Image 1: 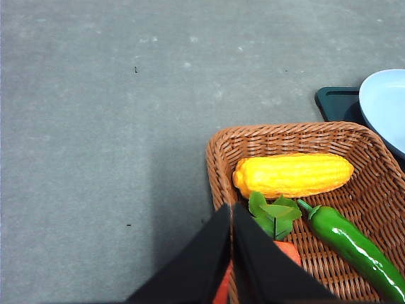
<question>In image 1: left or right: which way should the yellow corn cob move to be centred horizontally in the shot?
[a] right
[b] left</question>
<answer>b</answer>
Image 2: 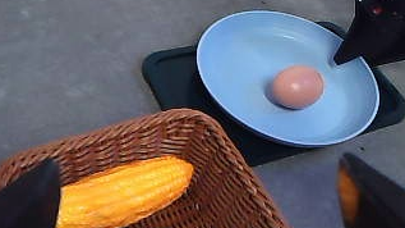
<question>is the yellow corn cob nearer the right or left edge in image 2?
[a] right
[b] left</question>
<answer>b</answer>
